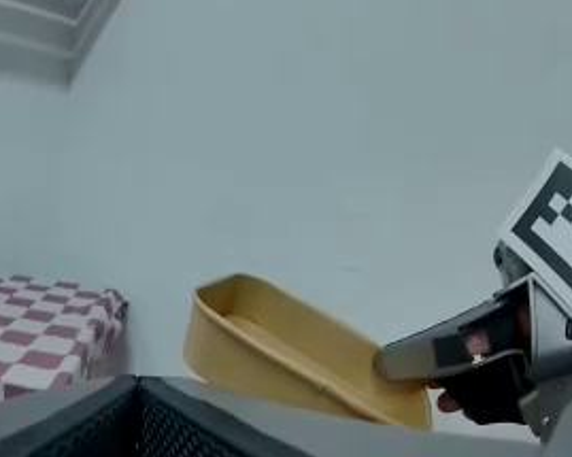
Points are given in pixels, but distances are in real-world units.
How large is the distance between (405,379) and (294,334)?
9.2 centimetres

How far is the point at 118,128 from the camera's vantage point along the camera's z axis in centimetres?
100.9

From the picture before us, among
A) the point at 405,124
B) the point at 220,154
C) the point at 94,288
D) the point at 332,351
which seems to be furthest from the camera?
the point at 94,288

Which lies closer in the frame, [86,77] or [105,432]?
[105,432]

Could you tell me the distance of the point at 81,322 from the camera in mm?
681

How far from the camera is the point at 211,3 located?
0.822 m

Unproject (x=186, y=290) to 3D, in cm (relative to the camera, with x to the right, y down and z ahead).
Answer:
(-27.5, 18.1, 89.2)

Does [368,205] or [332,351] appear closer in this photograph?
[332,351]

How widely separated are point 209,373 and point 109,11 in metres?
1.441

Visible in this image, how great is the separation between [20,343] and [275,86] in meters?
0.841

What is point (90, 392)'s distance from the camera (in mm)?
80

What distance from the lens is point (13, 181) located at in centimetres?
100.2

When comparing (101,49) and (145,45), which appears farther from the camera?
(101,49)

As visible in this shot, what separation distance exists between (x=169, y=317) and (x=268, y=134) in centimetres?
60.2

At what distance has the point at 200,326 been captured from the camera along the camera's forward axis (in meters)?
0.191

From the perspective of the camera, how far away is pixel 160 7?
2.986 ft

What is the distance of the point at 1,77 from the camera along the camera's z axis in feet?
2.881

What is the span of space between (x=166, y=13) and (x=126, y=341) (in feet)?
3.794

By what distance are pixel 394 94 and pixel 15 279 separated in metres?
1.194

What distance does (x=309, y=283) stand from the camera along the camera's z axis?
74.4 centimetres

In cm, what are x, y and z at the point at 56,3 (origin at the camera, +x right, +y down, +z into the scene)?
(-95.0, -110.1, 103.8)

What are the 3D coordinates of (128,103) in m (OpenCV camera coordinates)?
(-0.517, -0.454, 0.987)

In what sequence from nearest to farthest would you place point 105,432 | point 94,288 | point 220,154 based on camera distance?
point 105,432 → point 220,154 → point 94,288
